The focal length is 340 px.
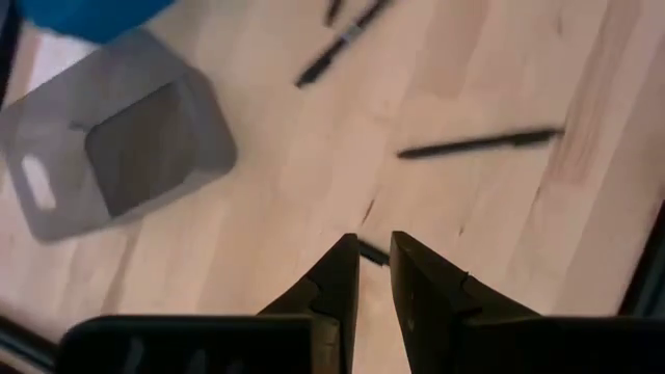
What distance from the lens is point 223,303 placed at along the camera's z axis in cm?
36.3

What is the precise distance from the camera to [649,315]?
0.283 m

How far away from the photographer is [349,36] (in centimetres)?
33.5

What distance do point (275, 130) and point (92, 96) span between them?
0.195 meters

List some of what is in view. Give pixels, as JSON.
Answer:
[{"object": "black stick", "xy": [383, 255]}]

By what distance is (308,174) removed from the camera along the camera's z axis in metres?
0.344

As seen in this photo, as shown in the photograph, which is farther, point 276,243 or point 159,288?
point 159,288

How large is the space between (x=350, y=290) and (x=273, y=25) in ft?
1.136

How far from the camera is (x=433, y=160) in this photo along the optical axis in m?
0.320

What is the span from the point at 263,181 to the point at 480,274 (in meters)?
0.232

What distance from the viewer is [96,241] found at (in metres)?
0.396

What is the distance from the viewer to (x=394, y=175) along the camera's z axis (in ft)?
1.074

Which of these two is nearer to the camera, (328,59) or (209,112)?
(328,59)

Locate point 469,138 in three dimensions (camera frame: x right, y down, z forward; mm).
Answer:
(125, -49, 313)

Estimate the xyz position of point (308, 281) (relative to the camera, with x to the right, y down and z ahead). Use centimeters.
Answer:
(-0.6, 1.9, 7.3)

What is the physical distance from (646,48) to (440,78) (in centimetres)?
17.0

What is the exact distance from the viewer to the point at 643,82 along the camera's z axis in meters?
0.285

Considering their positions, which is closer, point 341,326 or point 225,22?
point 341,326
